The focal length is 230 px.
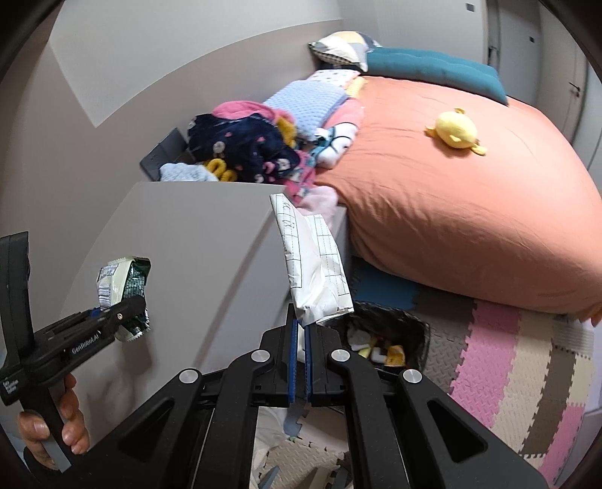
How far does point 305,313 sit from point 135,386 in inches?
11.62

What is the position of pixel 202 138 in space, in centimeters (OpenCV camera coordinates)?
(-28.3, -32.9, 56.6)

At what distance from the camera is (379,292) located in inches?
38.33

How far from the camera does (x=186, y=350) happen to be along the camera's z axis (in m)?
0.233

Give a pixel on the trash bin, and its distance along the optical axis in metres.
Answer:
(391,339), 0.793 metres

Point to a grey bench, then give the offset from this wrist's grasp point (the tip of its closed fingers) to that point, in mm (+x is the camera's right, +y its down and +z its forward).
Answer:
(196, 241), offset (-159, -54, 194)

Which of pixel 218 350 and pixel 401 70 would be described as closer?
pixel 218 350

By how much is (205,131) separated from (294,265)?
24.93 inches

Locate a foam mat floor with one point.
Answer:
(519,357)

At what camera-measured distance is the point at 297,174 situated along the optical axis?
643 millimetres

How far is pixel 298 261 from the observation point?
11.4 cm

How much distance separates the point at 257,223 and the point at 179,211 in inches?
7.05

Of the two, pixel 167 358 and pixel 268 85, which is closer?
pixel 167 358

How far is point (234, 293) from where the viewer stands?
10.97 inches

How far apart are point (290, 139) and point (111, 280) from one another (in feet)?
2.031

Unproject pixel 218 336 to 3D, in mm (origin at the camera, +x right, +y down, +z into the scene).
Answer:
(-103, 103, 260)

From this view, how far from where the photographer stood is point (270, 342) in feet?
0.299

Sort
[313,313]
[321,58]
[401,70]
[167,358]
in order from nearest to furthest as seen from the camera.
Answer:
[313,313] < [167,358] < [401,70] < [321,58]

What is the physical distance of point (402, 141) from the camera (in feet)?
2.527

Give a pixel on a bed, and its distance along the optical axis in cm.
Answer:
(470, 211), 56.7 cm

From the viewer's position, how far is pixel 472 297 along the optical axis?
824 mm
